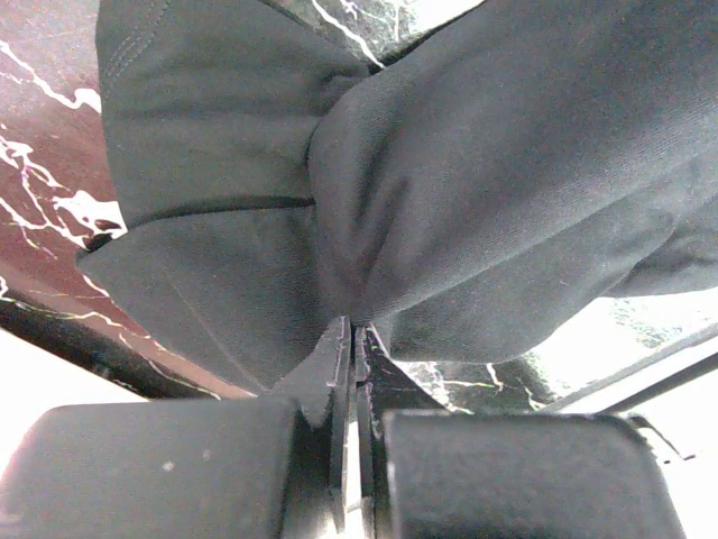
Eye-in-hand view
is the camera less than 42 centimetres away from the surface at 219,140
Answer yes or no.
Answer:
Yes
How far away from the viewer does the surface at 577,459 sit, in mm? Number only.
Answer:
31
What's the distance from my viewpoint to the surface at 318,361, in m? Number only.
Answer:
0.103
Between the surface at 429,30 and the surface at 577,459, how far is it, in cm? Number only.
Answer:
18.0
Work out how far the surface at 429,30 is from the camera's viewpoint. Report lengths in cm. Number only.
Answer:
17.3
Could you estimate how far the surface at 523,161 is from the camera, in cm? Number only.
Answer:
15.7
